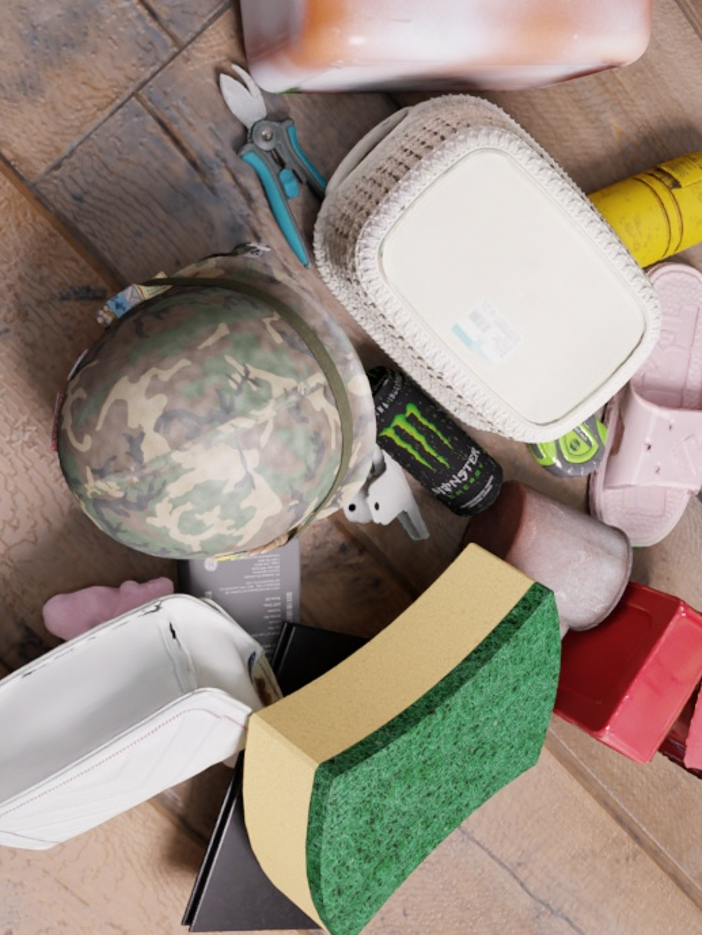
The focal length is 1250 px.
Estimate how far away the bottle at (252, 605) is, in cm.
92.2
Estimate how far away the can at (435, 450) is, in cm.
94.2
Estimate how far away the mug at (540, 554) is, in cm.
97.9
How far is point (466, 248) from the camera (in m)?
0.802
